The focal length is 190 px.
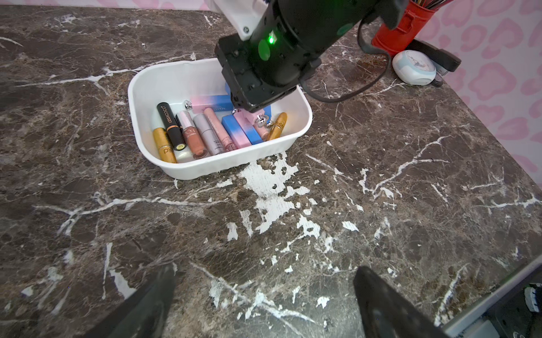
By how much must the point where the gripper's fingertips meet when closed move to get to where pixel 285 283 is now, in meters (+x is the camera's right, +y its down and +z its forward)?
(0.026, 0.092, 0.152)

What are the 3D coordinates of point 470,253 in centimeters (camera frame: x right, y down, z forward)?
(34.9, 13.7, 32.2)

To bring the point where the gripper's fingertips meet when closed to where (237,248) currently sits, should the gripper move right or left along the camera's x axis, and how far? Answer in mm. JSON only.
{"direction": "left", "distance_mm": 38}

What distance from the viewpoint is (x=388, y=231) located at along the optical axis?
12.18 inches

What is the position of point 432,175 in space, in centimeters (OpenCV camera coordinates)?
(33.6, 1.5, 38.2)

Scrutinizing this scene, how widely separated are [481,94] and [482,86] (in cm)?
2.1

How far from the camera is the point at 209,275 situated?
0.771ft

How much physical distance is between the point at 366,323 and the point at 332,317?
19.1 cm

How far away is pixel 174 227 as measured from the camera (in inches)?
9.84

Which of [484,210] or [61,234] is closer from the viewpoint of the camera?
[61,234]

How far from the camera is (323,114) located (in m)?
0.393

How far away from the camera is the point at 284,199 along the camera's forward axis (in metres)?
0.297

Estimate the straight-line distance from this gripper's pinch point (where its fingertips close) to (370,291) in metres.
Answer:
0.048

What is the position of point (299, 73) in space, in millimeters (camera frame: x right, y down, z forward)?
(31, -82, 178)

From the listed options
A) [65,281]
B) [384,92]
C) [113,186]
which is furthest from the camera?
[384,92]

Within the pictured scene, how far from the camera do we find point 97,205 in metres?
0.243

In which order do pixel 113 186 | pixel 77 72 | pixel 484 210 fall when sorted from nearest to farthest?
pixel 113 186 → pixel 77 72 → pixel 484 210

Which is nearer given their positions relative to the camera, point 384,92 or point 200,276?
point 200,276

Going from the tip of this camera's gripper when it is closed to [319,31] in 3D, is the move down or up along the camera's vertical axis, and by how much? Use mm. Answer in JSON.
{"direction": "up", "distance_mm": 138}

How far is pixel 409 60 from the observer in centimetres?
48.4

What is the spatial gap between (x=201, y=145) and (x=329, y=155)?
22.5cm

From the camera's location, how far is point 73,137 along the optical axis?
0.274 m

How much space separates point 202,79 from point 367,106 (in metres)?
0.355

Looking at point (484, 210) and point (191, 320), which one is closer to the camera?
point (191, 320)

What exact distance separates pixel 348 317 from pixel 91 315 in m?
0.297

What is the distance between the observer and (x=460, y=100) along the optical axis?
1.718 ft

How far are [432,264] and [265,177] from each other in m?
0.294
